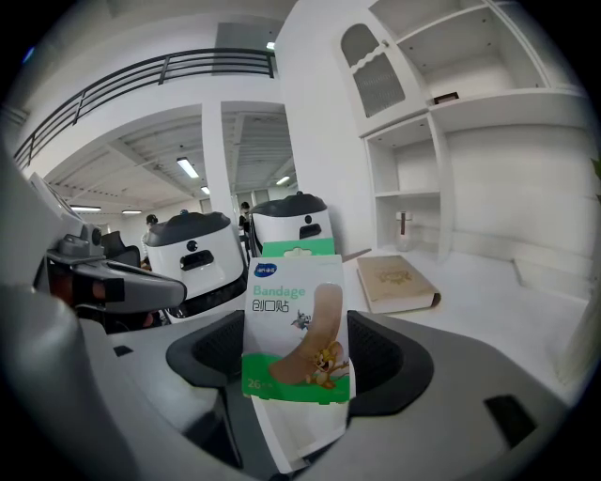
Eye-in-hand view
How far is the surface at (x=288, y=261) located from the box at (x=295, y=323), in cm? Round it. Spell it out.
Four centimetres
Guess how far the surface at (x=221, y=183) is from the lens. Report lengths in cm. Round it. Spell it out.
One hundred twenty-two centimetres
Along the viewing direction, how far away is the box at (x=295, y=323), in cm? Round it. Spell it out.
Eight centimetres
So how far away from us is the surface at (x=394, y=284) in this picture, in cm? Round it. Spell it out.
Twenty-eight centimetres
